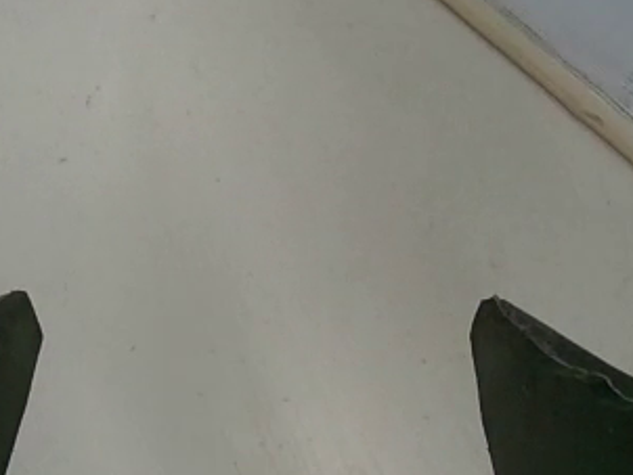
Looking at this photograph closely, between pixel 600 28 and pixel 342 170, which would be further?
pixel 600 28

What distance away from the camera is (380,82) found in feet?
1.339

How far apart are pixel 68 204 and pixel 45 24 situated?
0.327ft

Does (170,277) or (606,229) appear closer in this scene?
(170,277)

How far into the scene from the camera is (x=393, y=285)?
369 millimetres

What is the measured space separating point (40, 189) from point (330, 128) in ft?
0.452

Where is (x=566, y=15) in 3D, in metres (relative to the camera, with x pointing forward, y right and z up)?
(0.432, 0.131, 0.116)

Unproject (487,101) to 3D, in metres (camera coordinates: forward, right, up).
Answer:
(0.411, 0.085, 0.068)

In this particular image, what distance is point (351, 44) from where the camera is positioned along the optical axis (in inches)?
16.34

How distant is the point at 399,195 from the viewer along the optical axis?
38.6cm

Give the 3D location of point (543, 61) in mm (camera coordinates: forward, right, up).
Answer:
(416, 114, 89)

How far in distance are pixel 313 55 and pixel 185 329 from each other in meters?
0.153

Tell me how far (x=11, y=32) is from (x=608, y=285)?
1.018 feet

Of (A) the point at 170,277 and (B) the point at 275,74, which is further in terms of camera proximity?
(B) the point at 275,74

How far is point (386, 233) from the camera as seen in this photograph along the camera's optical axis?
378mm

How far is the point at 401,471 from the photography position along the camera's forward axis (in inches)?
13.32

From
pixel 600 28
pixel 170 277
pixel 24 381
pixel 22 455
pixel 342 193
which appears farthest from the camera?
pixel 600 28

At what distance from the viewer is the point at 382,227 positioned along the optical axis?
0.379 meters

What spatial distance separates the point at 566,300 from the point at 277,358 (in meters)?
0.135

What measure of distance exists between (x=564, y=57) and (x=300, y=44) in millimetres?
135

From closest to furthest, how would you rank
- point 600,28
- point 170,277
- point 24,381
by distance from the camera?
point 24,381, point 170,277, point 600,28

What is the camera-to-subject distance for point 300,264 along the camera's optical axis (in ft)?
1.207

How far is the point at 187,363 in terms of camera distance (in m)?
0.346
